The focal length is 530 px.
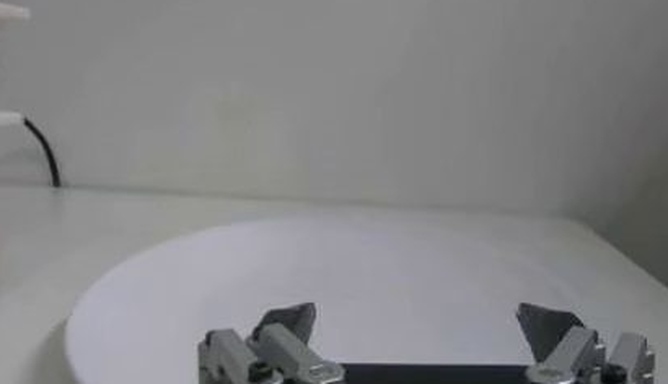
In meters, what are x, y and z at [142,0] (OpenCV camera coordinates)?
(-0.210, -0.212, 0.614)

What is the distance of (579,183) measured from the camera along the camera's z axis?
632 millimetres

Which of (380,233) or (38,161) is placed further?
(38,161)

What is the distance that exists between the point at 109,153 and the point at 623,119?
2.012 feet

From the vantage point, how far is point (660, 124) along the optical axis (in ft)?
1.99

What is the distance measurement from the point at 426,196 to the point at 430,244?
0.626ft

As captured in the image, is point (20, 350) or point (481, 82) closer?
point (20, 350)

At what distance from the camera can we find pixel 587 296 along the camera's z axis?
420mm

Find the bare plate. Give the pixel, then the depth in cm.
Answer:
[357,293], 41.0 cm

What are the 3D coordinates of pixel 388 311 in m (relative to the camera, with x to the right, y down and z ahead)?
(0.040, 0.086, 0.383)

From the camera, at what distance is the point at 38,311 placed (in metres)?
0.38

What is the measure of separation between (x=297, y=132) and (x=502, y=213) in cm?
27.1

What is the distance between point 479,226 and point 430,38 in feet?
0.73

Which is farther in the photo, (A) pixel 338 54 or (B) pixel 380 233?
(A) pixel 338 54

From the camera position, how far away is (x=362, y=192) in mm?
652

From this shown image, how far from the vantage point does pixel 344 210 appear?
2.059 ft

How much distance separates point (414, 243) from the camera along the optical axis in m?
0.47

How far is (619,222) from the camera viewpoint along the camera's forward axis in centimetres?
64.3
